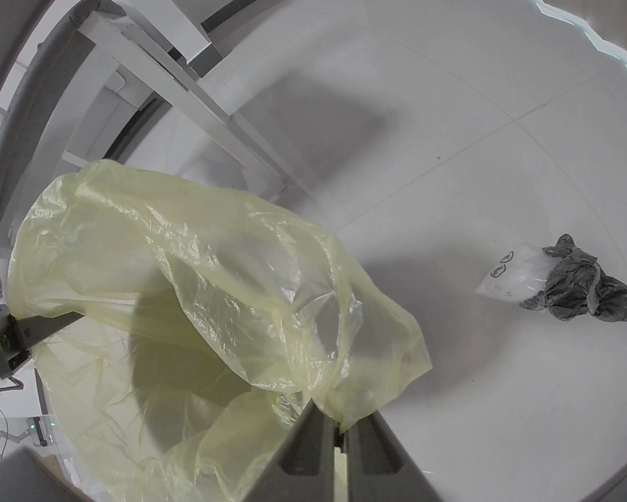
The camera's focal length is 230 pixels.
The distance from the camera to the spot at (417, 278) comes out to 13 inches.
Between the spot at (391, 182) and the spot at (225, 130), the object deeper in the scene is the spot at (391, 182).
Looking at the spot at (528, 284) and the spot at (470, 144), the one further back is the spot at (470, 144).
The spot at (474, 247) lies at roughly 12 inches from the camera.
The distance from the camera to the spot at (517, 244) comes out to 11 inches.
